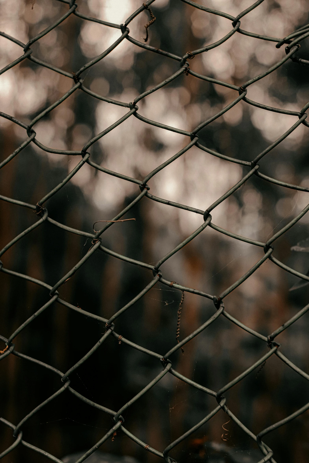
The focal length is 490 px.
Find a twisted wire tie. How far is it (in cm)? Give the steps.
Position in the image: (179, 320)
Edge pixels: (182, 291), (182, 354)
Apparent span = 354 − 291 = 63 px
Physical span ≈ 5.6 cm
Depth = focal length × physical span ÷ apparent span = 490 × 5.6 ÷ 63 = 43.6 cm
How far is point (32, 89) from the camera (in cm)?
46.4
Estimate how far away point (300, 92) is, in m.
0.454
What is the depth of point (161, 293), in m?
0.447
